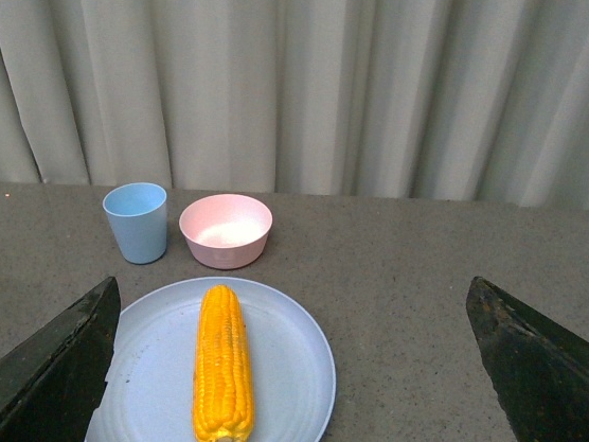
Question: Suppose a robot must pull the cup, not push it, so it ends up further off-centre in the image. Which side of the cup should the gripper hold, left or right?
Answer: left

Question: To bring the cup to the middle of the view, should the image content be dragged right or left?
Answer: right

